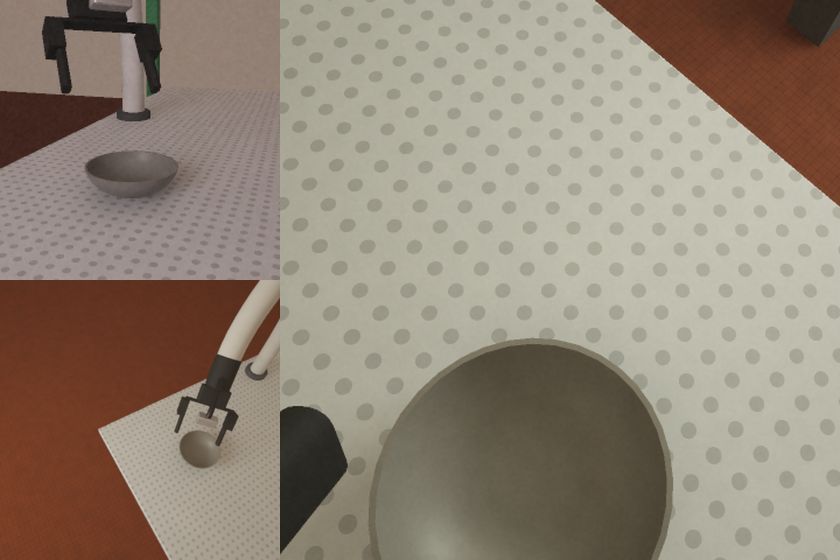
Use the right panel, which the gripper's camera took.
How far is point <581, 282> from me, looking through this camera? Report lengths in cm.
Looks like 26 cm.
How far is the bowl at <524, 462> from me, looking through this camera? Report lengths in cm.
Looks like 23 cm.
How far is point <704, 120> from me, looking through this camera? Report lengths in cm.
Looks like 28 cm.
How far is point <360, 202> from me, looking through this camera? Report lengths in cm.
Looks like 29 cm.
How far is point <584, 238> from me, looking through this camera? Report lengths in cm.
Looks like 27 cm.
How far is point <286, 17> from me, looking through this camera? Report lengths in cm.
Looks like 34 cm.
